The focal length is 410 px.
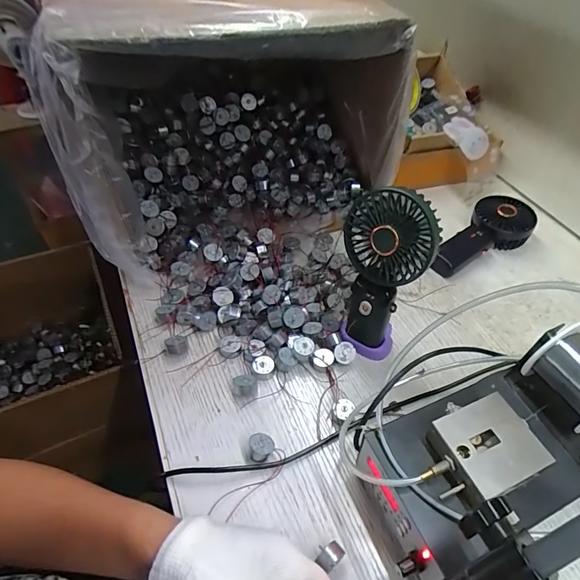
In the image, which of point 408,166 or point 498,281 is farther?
point 408,166

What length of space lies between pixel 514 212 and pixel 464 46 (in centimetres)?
31.5

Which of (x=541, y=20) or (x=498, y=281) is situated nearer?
(x=498, y=281)

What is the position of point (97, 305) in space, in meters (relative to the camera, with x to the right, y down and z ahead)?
(-0.325, 0.028, 0.731)

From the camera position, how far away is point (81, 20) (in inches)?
14.20

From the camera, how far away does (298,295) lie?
47.4 centimetres

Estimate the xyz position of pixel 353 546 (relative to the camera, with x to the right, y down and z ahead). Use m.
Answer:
(0.052, 0.210, 0.314)

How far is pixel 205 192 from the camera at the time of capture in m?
0.587

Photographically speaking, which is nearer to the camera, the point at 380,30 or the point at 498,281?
the point at 380,30

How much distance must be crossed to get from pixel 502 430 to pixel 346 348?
182 mm

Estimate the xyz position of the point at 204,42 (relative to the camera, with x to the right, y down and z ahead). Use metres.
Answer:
(-0.070, -0.209, 0.367)

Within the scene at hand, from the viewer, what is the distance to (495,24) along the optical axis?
2.076ft

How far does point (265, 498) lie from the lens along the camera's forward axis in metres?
0.347

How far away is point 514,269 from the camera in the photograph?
0.530 m

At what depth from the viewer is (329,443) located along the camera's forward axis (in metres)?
0.374

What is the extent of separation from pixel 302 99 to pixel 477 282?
36.6 centimetres

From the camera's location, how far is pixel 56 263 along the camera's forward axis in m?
0.682

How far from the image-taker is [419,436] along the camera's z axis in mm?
307

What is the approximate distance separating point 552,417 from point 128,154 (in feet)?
1.791

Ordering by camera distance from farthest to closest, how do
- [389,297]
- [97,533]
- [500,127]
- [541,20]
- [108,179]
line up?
[500,127]
[541,20]
[108,179]
[389,297]
[97,533]

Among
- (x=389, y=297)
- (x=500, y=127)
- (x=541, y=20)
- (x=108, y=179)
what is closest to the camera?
(x=389, y=297)

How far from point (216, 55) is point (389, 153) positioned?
24.2 centimetres

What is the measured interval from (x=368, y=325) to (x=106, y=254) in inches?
11.67
